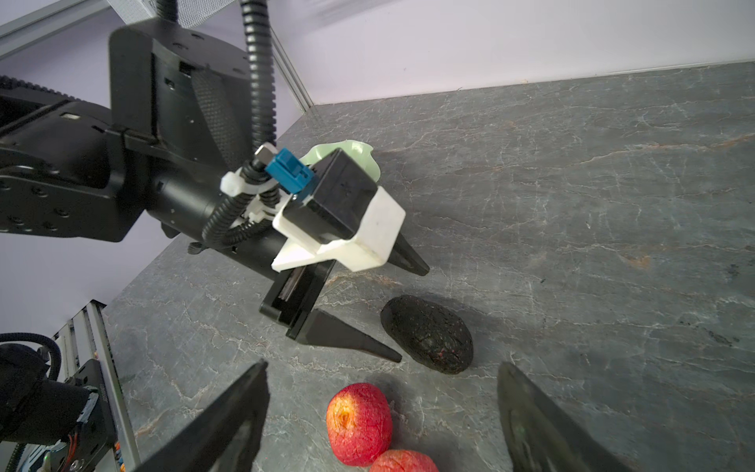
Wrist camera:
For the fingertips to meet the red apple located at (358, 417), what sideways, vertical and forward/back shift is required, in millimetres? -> left 15, then down 119, then forward 55
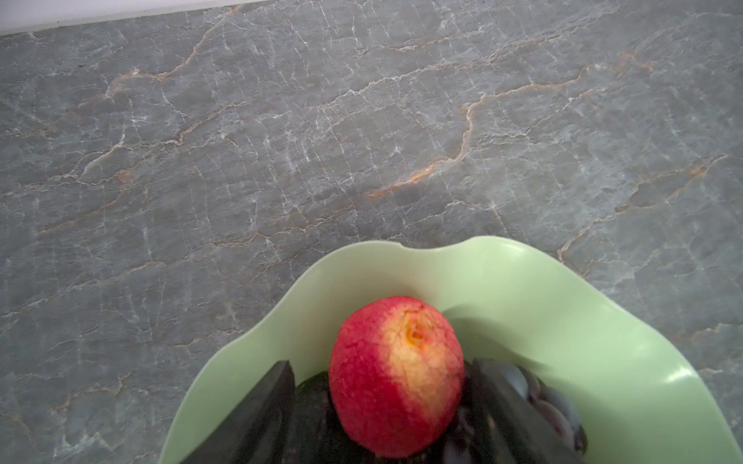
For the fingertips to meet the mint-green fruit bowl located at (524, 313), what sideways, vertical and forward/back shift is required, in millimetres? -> right 71, then up 0, then forward 30
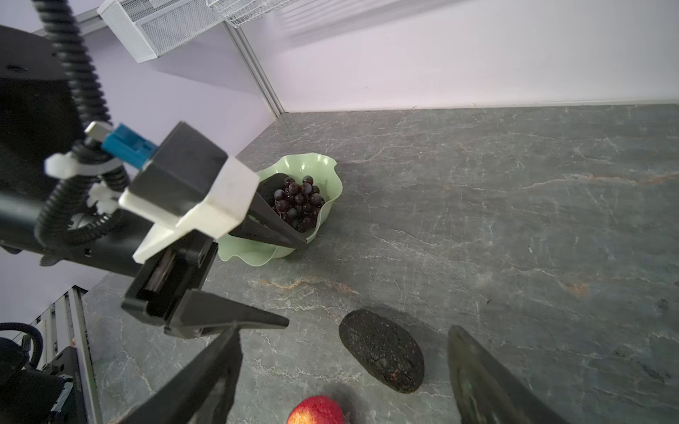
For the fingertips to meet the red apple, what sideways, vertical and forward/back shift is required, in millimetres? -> left 20, then down 150, then forward 45
